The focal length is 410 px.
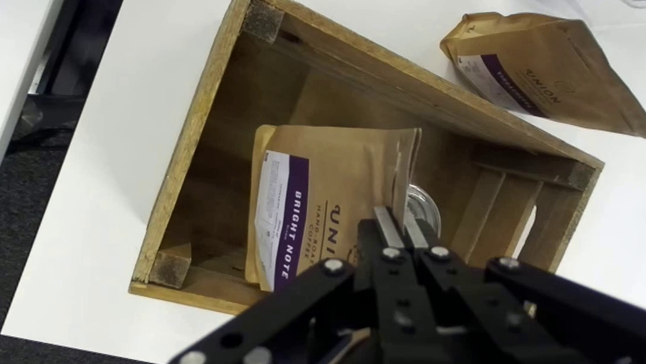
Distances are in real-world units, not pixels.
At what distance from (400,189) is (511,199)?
34.5 centimetres

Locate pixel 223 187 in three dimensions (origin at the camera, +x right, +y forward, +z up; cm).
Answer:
(-10.1, 40.9, -0.6)

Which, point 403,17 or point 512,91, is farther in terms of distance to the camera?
point 403,17

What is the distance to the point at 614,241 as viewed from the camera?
0.610 meters

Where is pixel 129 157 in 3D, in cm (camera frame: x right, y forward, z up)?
(-18.3, 38.1, 2.3)

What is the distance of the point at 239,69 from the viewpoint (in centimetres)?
39.4

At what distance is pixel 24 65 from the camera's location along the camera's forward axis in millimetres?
331

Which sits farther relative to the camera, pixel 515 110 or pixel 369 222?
pixel 515 110

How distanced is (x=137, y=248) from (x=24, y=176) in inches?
33.14

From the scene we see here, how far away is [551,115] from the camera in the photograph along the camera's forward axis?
0.401 meters

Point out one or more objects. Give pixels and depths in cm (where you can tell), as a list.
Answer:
- wooden box (191, 144): 26.1 cm
- tan kraft bag (324, 173)
- round clear glass container (424, 208)

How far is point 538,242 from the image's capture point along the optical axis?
40.6cm

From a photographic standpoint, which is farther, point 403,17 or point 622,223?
point 622,223

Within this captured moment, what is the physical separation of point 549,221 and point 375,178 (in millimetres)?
310

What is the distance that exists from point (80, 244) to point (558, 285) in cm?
40.1

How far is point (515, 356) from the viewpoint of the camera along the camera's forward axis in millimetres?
78

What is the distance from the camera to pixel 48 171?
1.027 m

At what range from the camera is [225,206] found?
0.413m
